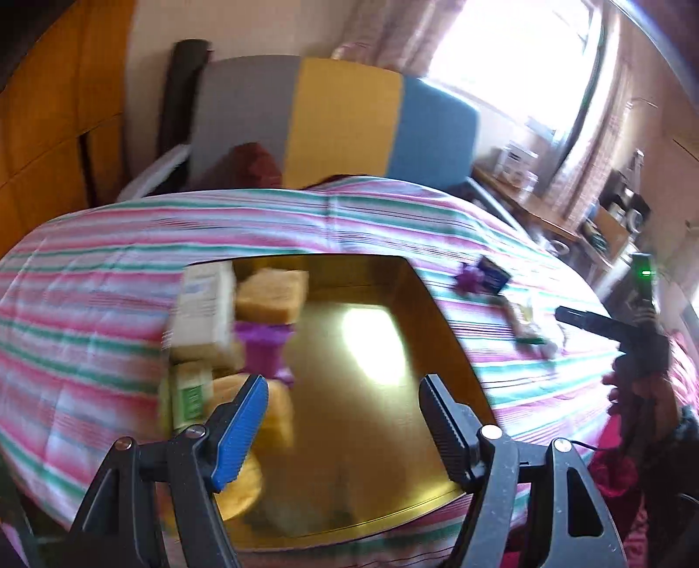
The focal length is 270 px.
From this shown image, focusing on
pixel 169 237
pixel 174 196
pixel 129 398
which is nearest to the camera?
pixel 129 398

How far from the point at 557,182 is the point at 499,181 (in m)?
0.605

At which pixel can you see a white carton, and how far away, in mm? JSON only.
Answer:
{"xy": [203, 306], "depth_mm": 224}

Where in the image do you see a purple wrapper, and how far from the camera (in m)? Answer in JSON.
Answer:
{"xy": [262, 349], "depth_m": 0.224}

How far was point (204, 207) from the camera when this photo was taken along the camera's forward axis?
0.426m

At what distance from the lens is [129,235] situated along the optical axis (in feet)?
1.155

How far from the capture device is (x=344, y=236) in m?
0.444

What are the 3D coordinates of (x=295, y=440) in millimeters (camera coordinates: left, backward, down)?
(42, -214, 120)

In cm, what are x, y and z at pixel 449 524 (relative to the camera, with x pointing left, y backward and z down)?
(-9.9, -17.4, 20.6)

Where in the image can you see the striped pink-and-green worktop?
[87, 314]

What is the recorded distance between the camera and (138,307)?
0.882 feet

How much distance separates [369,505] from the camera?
18.3cm

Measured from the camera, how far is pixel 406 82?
0.723 metres

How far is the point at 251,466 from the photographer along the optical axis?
160 millimetres

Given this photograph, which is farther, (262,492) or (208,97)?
(208,97)

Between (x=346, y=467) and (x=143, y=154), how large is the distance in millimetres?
1520

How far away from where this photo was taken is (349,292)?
35.1 cm

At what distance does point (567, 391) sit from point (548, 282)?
0.345 metres

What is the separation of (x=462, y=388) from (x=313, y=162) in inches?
35.65

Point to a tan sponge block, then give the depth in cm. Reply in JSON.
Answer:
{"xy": [273, 294], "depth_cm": 26.8}

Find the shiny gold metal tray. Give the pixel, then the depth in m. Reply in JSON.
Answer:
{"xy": [393, 428], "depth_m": 0.237}

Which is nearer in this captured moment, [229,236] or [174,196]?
[229,236]
